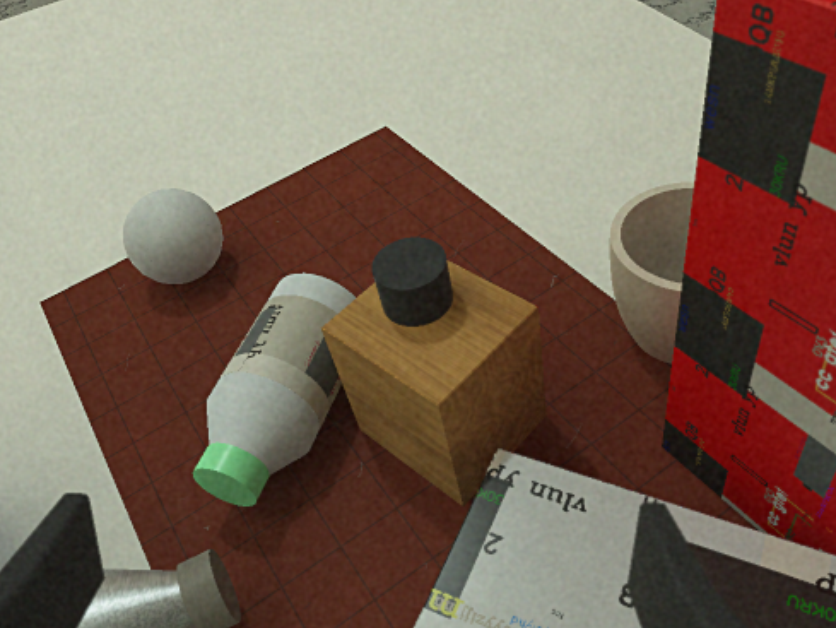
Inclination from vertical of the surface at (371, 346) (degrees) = 89°
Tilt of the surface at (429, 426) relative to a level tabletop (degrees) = 90°
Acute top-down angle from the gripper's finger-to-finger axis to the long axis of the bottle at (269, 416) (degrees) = 72°
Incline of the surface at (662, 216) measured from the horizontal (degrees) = 88°
